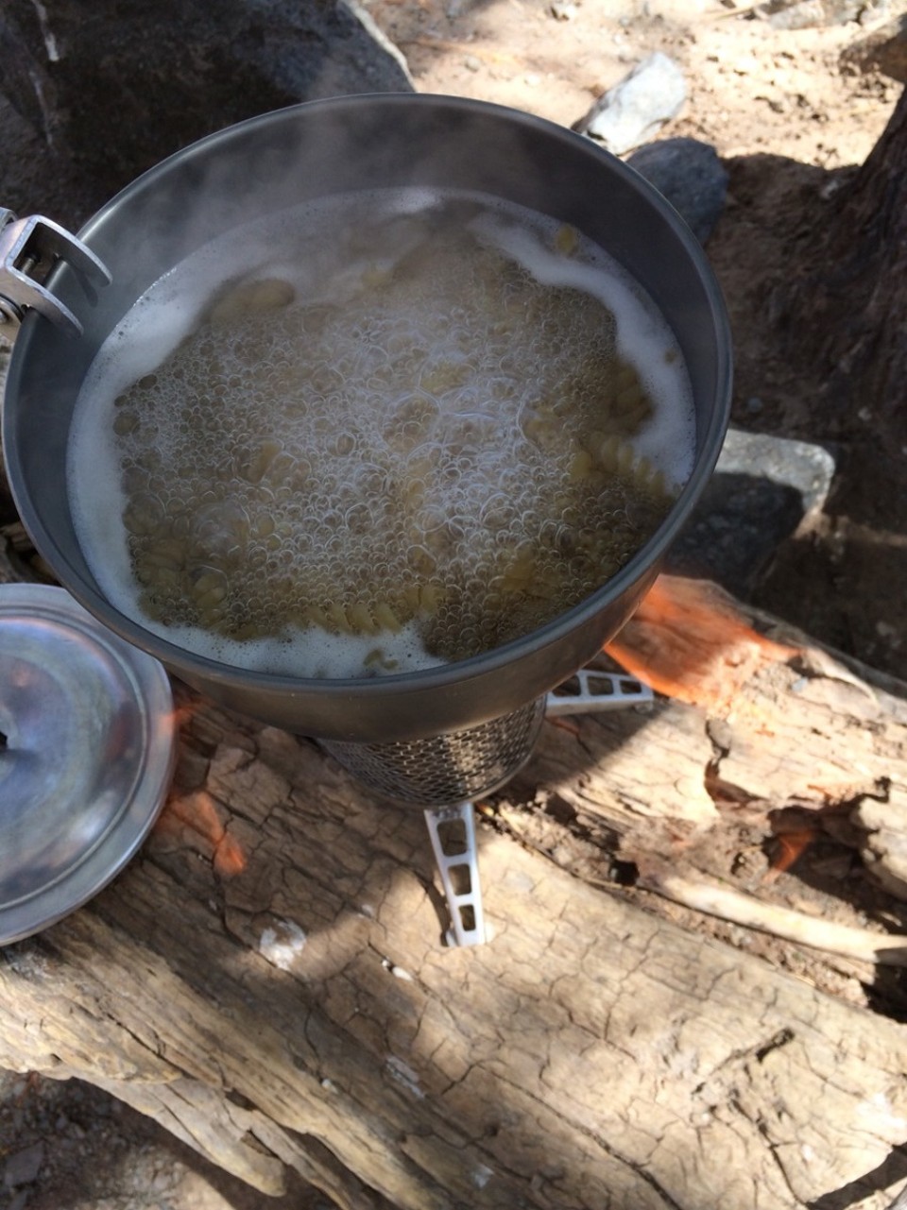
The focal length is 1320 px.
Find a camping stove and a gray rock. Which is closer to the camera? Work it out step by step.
Camping stove: pixel (472, 777), depth ~ 40.0 cm
Gray rock: pixel (751, 508), depth ~ 55.0 cm
Compare the depths: 40.0 < 55.0
Closer to the camera: camping stove
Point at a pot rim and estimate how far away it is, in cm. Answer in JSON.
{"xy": [545, 629], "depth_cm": 27.0}
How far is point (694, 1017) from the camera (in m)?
0.383
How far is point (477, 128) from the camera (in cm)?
33.3
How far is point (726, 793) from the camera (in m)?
0.429
